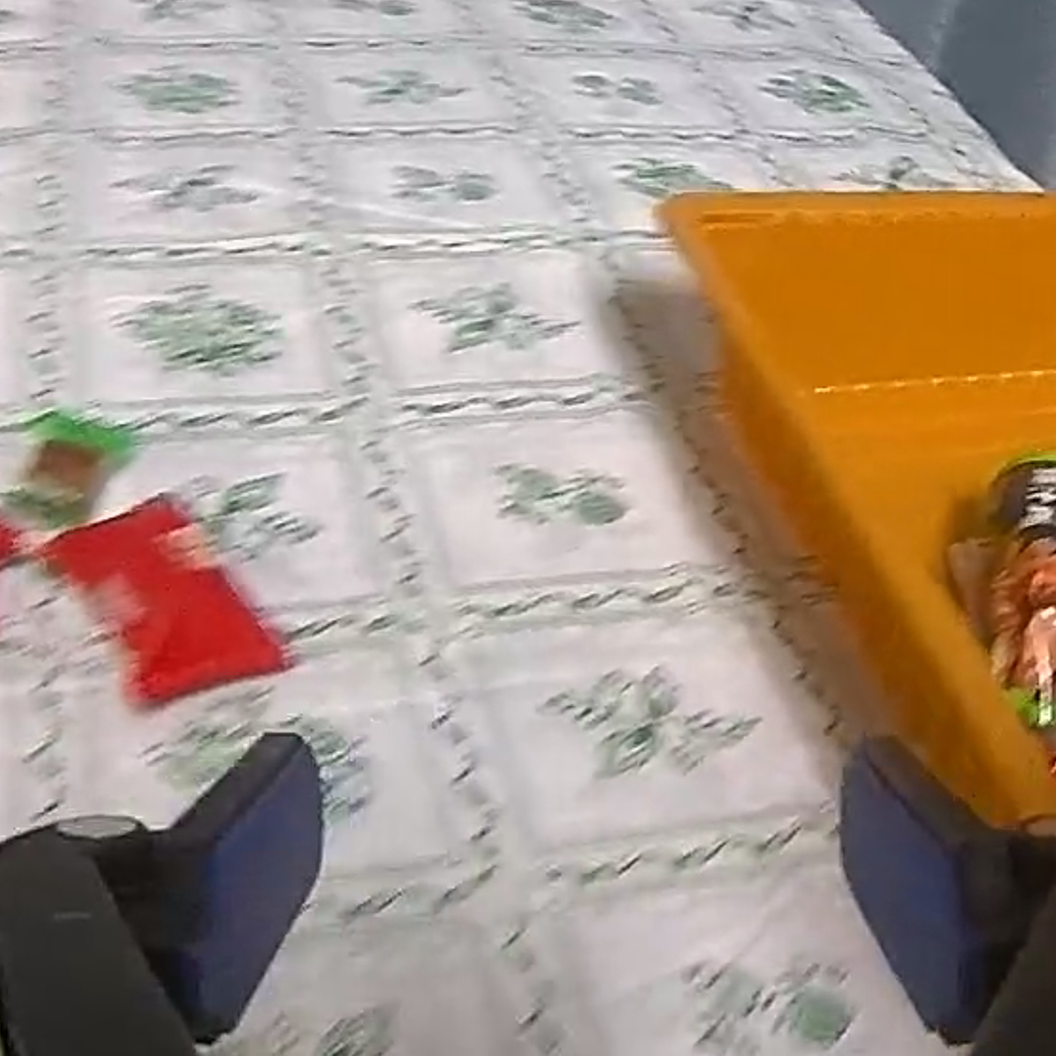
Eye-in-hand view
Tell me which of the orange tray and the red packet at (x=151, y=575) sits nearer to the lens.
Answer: the red packet
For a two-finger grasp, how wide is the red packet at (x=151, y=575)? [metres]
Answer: 0.033 m
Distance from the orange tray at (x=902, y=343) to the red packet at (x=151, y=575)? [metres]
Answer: 0.276 m
